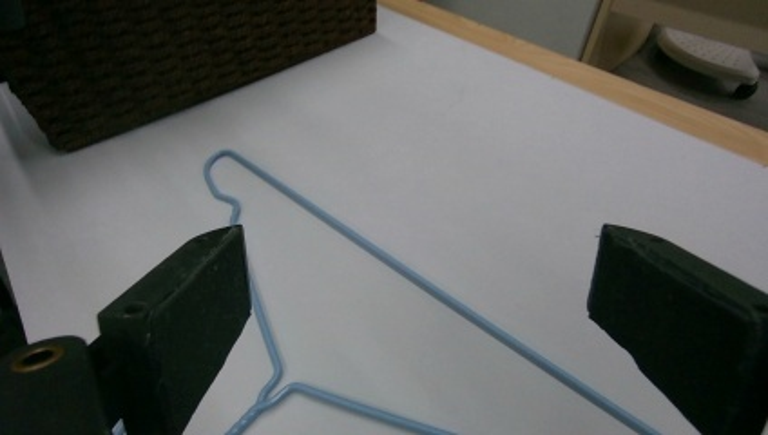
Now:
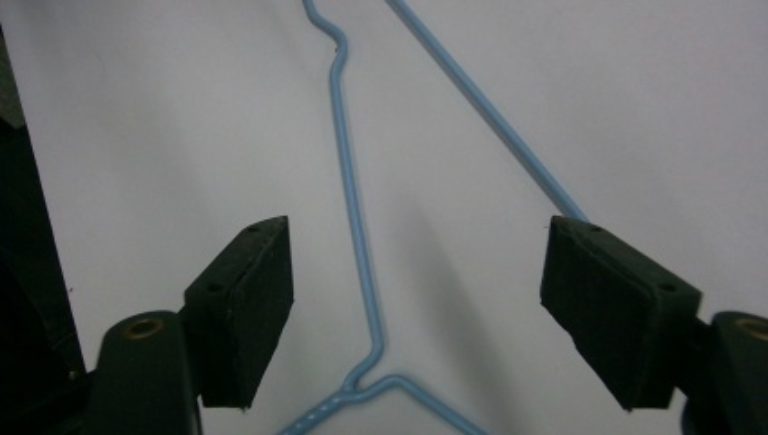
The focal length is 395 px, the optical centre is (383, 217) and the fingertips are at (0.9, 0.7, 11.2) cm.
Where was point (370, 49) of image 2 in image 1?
[258, 208]
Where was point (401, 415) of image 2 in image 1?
[301, 409]
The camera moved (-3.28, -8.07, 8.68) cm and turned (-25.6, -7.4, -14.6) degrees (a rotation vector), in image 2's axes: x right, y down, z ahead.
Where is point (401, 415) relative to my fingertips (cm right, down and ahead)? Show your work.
In image 1: (301, 409)
Lens distortion: small
Corrected for the turn = (301, 409) rotated by (25.6, 7.4, 14.6) degrees = (339, 202)
Disparity in y = 202 - 415 = -213 px
Pixels from centre = 202 - 217 = -15 px
Depth = (focal length * move down - pixels from centre * move ahead) / disparity = (395 * (-8.07) - (-15) * 8.68) / (-213) = (-3187.65 - (-130.2)) / (-213) = -3057.45 / (-213) = 14.4 cm
Right of the camera = (x - centre x) * depth / focal length = (401 - 383) * 14.4 / 395 = 0.7 cm
Down from the camera = (y - centre y) * depth / focal length = (415 - 217) * 14.4 / 395 = 7.2 cm
Offset = (right, down, depth) - fingertips = (0.7, 7.2, 14.4) - (0.9, 0.7, 11.2) = (-0.2, 6.5, 3.2) cm
Between the fingers? no
